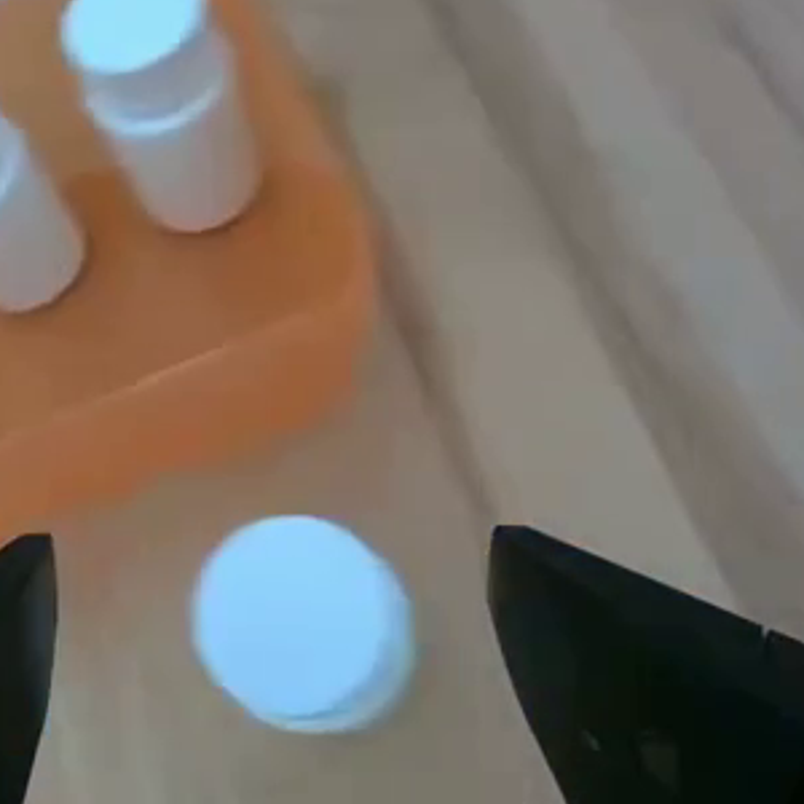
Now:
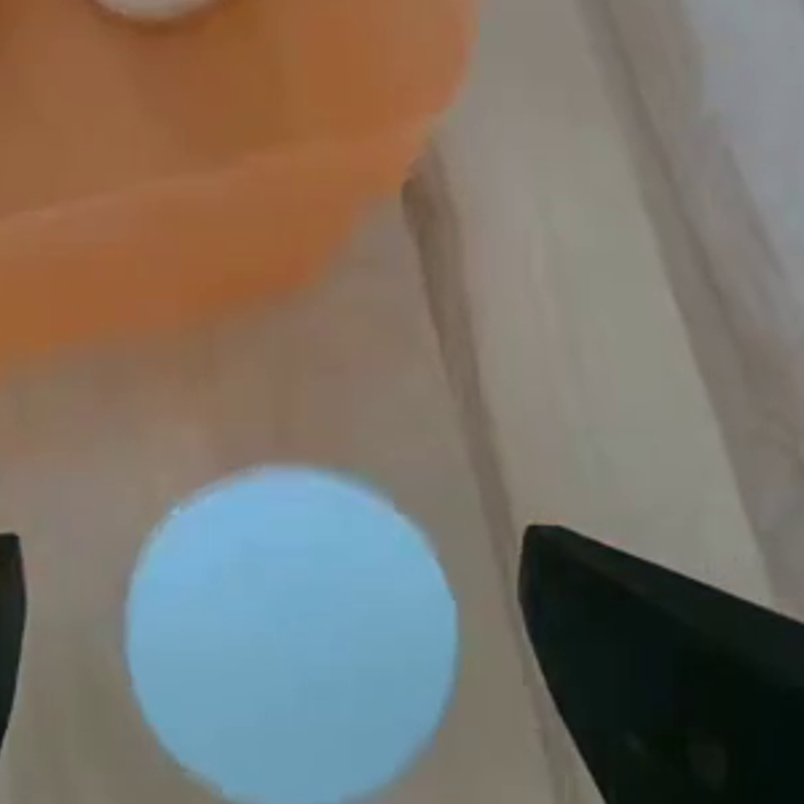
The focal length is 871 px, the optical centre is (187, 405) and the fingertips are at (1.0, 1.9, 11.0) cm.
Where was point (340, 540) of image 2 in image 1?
[309, 557]
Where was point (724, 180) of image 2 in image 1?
[642, 276]
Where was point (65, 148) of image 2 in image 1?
[152, 329]
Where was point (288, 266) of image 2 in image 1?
[311, 394]
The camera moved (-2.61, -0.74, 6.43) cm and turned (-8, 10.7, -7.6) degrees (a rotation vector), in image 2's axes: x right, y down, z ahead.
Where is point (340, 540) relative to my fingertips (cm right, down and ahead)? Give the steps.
Match in image 1: (309, 557)
Lens distortion: small
Corrected for the turn = (309, 557) rotated by (8, -10.7, 7.6) degrees = (132, 437)
Shift in x = 132 - 340 = -208 px
Pixels from centre = 132 - 187 = -55 px
Depth = (focal length * move right - pixels from centre * move ahead) / shift = (871 * (-2.61) - (-55) * 6.43) / (-208) = (-2273.31 - (-353.65)) / (-208) = -1919.66 / (-208) = 9.2 cm
Right of the camera = (x - centre x) * depth / focal length = (340 - 187) * 9.2 / 871 = 1.6 cm
Down from the camera = (y - centre y) * depth / focal length = (540 - 405) * 9.2 / 871 = 1.4 cm
From the fingertips = (right, down, depth) - fingertips = (1.6, 1.4, 9.2) - (1.0, 1.9, 11.0) = (0.6, -0.5, -1.8) cm
Between the fingers? maybe
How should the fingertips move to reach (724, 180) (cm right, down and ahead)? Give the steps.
Match in image 1: (642, 276)
Lens distortion: small
Corrected for the turn = (642, 276) rotated by (8, -10.7, 7.6) degrees = (480, 212)
Shift in x = 480 - 724 = -244 px
Pixels from centre = 480 - 187 = 293 px
Depth = (focal length * move right - pixels from centre * move ahead) / shift = (871 * (-2.61) - 293 * 6.43) / (-244) = (-2273.31 - 1883.99) / (-244) = -4157.3 / (-244) = 17.0 cm
Right of the camera = (x - centre x) * depth / focal length = (724 - 187) * 17.0 / 871 = 10.5 cm
Down from the camera = (y - centre y) * depth / focal length = (180 - 405) * 17.0 / 871 = -4.4 cm
From the fingertips = (right, down, depth) - fingertips = (10.5, -4.4, 17.0) - (1.0, 1.9, 11.0) = (9.5, -6.3, 6.0) cm
Between the fingers? no
